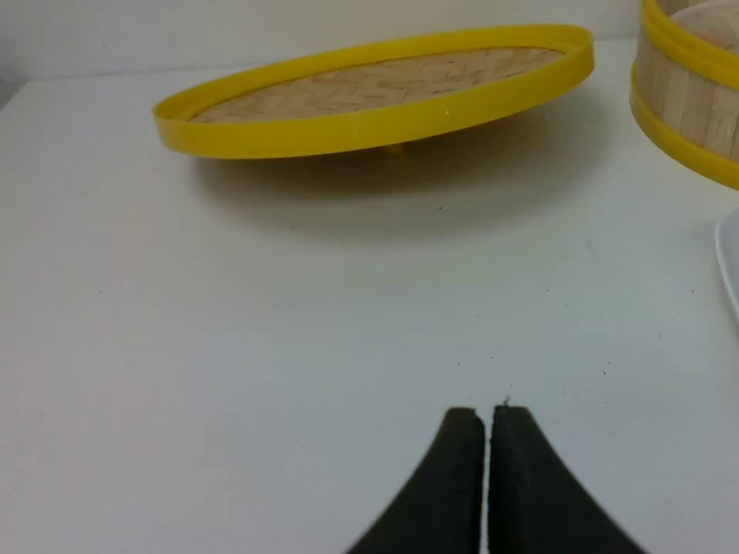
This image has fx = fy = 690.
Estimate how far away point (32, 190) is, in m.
0.43
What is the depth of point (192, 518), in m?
0.26
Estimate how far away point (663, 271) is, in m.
0.35
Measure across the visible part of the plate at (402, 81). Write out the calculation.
Actual span ≈ 23.4 cm
Edge pixels: (160, 133), (593, 57)
Apparent span = √((593 − 160)² + (133 − 57)²) = 440 px
